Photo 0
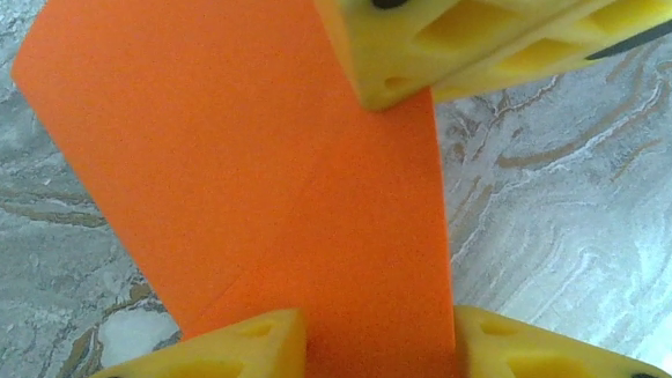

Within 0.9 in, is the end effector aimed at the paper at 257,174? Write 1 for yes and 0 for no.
0
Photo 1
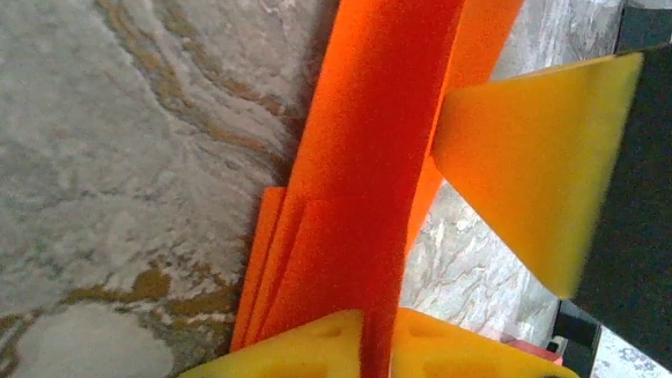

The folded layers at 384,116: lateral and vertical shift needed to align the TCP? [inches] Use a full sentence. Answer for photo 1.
In the wrist camera view, aligning the jaws with the folded layers at 384,116 takes a move of 0.1 in right and 1.7 in up.
